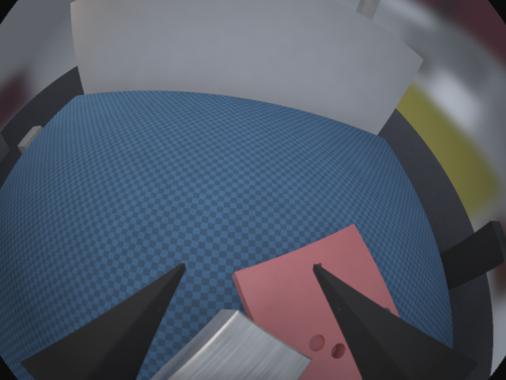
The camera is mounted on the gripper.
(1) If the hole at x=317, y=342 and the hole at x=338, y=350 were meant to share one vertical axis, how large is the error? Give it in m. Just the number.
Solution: 0.031
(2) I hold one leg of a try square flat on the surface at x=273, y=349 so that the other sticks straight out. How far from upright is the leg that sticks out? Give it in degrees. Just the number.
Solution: 0
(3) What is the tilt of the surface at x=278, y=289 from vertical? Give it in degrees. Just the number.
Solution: 90
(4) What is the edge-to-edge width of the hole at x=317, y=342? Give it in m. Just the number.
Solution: 0.019
